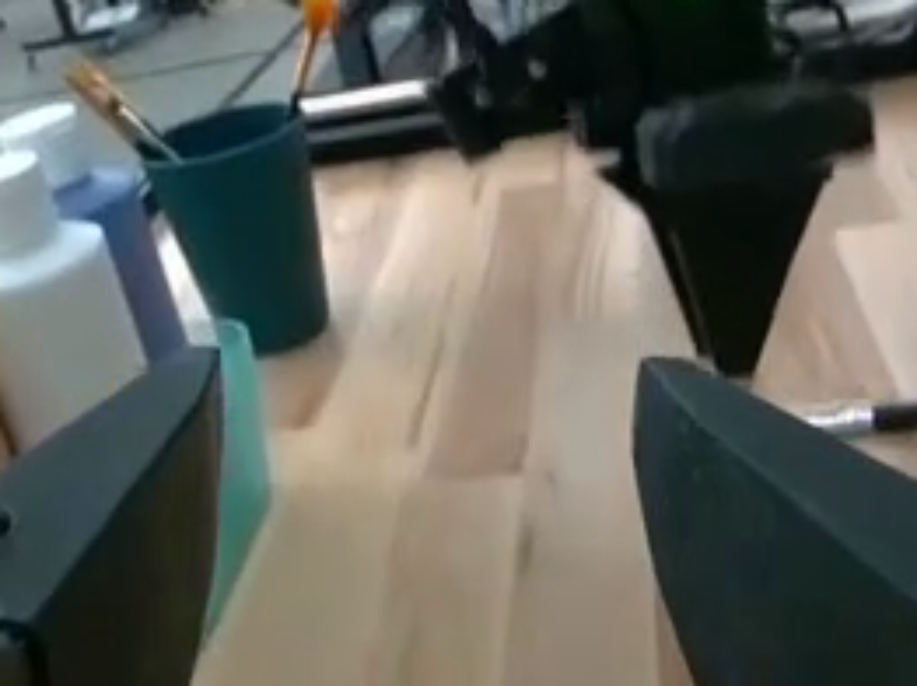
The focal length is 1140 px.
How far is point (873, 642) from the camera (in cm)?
6.7
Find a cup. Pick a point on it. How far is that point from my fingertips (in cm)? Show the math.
Where the fingertips would meet: at (445, 424), depth: about 11.0 cm
Cup: at (236, 194), depth: about 47.5 cm
Forward = object depth - fingertip depth = 47.5 - 11.0 = 36.5 cm
Right of the fingertips: about -5.4 cm
Down from the fingertips: about -3.3 cm
Straight-line distance = sqrt(forward^2 + right^2 + down^2) = sqrt(36.5^2 + (-5.4)^2 + (-3.3)^2) = 37.0 cm
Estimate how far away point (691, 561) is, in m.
0.092
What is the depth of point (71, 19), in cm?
441.8
